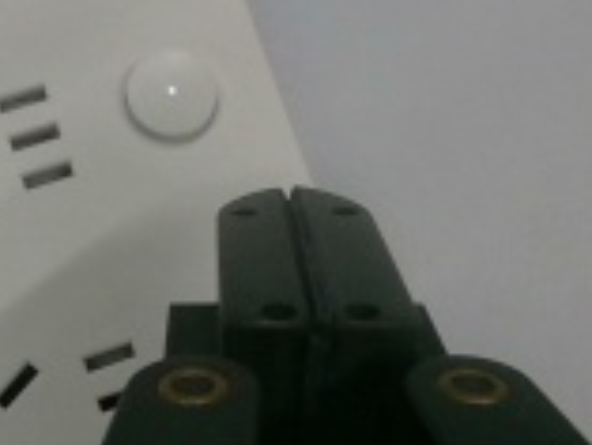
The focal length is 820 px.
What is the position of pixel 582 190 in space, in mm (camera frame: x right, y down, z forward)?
(59, -6, 175)

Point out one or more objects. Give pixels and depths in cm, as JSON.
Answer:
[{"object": "round switch button", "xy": [175, 96], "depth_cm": 13.1}]

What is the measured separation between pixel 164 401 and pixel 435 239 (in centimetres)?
10.4

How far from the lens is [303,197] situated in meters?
0.110

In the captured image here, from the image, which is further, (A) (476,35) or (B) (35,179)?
(A) (476,35)

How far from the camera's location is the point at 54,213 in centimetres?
12.5

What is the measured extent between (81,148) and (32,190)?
0.033ft

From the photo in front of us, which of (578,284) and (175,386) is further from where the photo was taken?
(578,284)

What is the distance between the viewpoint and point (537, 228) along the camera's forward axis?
17.2 cm

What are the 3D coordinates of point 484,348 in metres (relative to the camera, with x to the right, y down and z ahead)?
(0.037, 0.025, 0.165)

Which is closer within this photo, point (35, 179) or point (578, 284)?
point (35, 179)

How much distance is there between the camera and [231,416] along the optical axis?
7.1cm

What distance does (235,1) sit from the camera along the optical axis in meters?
0.138

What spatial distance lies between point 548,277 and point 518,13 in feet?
0.185

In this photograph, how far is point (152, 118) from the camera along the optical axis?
0.424ft

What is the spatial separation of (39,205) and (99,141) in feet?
0.045

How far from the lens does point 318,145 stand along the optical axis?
0.552 ft

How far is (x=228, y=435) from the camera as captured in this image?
6.9 cm
